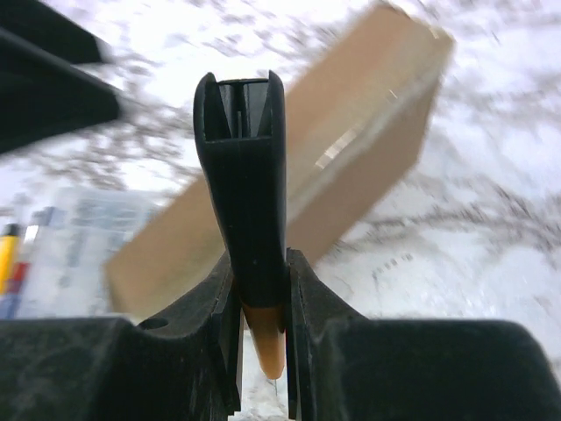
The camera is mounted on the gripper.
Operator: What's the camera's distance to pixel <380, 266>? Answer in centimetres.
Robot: About 35.5 centimetres.
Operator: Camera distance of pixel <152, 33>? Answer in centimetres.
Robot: About 55.2 centimetres.
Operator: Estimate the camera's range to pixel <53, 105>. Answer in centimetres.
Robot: About 12.9 centimetres.
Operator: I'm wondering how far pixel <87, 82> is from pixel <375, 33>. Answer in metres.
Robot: About 0.176 metres.
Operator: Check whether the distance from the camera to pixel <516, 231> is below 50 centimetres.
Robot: Yes.
